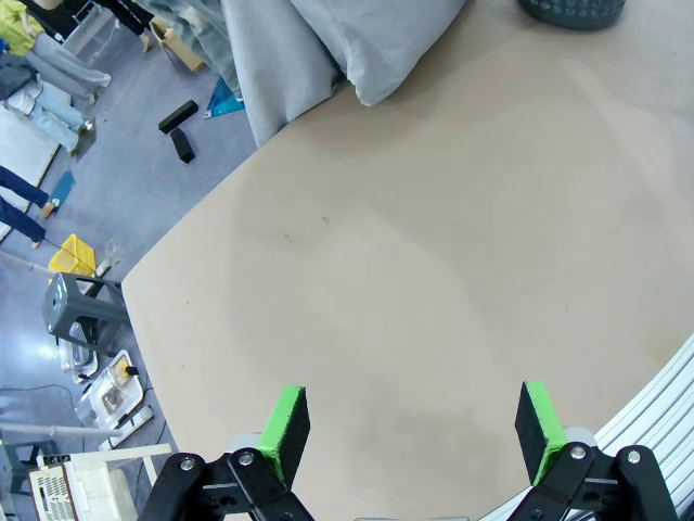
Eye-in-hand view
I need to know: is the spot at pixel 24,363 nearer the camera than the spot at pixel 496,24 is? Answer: no
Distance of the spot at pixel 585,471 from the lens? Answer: 0.073 metres
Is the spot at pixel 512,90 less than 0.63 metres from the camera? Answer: yes
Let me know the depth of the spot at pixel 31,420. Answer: 1.958 metres
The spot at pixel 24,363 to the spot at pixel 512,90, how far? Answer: 3.251 metres
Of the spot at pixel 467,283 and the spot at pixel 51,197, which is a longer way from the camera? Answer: the spot at pixel 51,197
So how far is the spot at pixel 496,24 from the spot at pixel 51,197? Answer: 3.407 metres
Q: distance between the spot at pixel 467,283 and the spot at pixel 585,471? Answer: 0.354 metres
